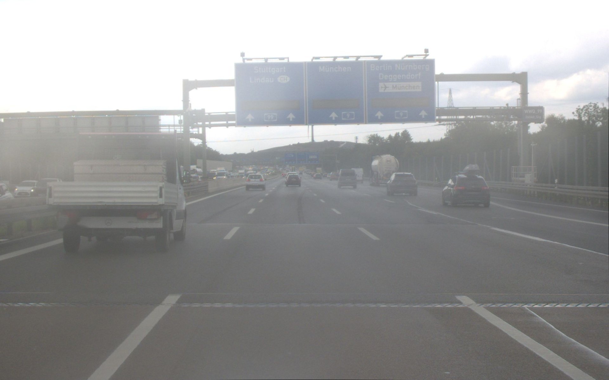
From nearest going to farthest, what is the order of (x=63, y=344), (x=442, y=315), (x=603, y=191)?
1. (x=63, y=344)
2. (x=442, y=315)
3. (x=603, y=191)

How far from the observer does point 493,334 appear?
10086mm

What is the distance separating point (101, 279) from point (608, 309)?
22.1 ft

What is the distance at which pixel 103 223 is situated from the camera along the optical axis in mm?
18139

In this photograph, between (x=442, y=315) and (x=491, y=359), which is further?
(x=442, y=315)

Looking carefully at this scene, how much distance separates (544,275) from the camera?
16.0 metres

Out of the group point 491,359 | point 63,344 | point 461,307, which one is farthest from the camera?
point 461,307

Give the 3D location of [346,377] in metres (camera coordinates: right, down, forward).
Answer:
(0.32, 1.39, 7.94)

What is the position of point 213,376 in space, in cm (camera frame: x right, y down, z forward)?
(-65, 139, 800)

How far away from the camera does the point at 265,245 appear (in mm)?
21970

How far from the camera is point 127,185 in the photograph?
1779 cm

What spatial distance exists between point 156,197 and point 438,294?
6.24 meters

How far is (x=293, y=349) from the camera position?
9.09 m

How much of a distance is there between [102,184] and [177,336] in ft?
27.6

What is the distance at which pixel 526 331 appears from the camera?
33.8ft

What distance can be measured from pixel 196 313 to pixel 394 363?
11.8 ft

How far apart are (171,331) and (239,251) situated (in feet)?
33.6

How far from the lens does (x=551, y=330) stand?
33.6 ft

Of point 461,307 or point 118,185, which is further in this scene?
point 118,185

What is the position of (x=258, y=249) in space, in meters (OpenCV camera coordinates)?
(-0.84, 1.21, 20.83)

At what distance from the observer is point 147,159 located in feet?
65.0

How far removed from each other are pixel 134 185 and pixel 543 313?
8.20m

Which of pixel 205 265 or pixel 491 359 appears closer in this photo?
pixel 491 359
